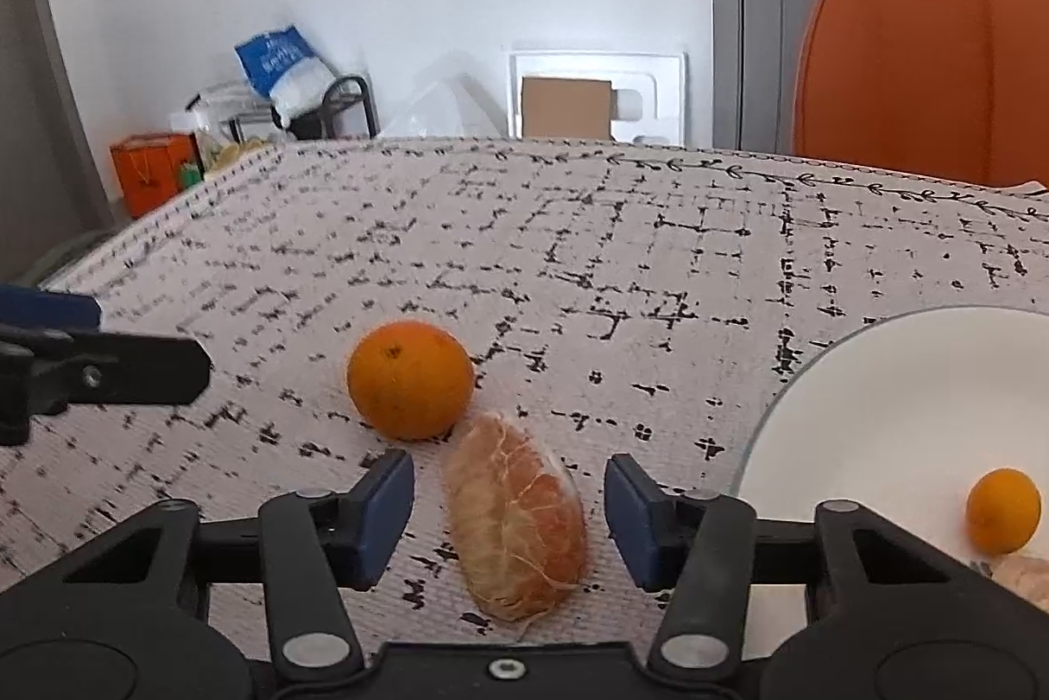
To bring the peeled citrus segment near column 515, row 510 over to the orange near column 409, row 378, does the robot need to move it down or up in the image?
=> Up.
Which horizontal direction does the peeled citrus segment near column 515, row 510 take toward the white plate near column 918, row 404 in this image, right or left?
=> Right.
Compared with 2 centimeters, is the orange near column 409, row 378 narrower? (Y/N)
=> N.
